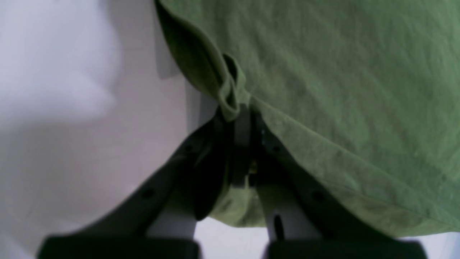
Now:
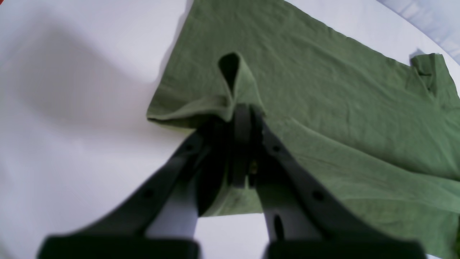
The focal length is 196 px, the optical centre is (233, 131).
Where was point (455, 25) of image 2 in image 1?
out of view
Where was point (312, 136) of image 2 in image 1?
moved
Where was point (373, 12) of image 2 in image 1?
out of view
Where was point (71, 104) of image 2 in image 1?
out of view
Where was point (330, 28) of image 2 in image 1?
out of view
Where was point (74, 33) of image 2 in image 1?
out of view
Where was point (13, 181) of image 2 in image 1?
out of view
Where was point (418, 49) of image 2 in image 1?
out of view
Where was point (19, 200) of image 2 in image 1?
out of view
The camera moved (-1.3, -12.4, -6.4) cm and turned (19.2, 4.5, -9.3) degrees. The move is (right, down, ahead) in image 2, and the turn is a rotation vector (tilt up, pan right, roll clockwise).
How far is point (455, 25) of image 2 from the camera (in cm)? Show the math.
In image 1: out of view, so can't triangulate
Estimated depth ≈ 43.6 cm
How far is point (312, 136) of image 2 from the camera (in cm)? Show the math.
In image 1: it moved, so can't triangulate
Estimated depth ≈ 26.3 cm
